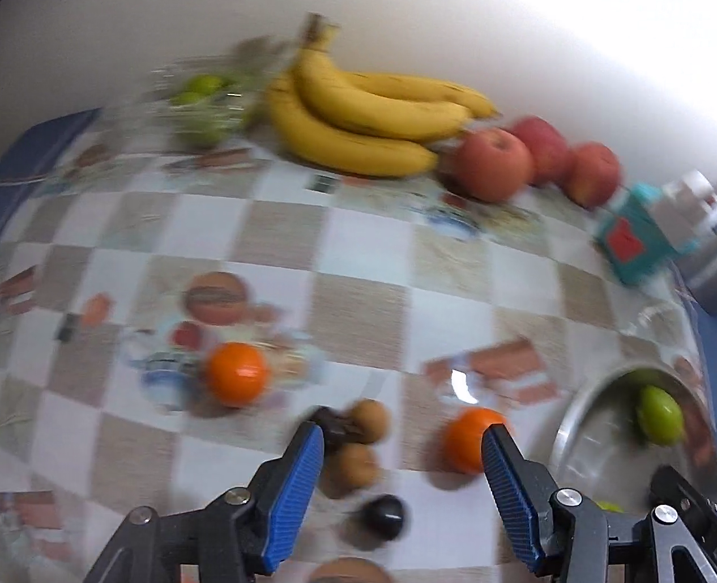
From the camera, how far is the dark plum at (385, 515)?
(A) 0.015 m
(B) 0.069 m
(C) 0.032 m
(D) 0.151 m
D

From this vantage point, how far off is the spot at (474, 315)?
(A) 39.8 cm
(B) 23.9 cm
B

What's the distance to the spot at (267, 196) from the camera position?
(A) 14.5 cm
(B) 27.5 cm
B

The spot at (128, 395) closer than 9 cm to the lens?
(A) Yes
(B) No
B

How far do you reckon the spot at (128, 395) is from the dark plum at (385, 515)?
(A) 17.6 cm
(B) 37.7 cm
A

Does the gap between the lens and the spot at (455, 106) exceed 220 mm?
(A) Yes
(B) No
A

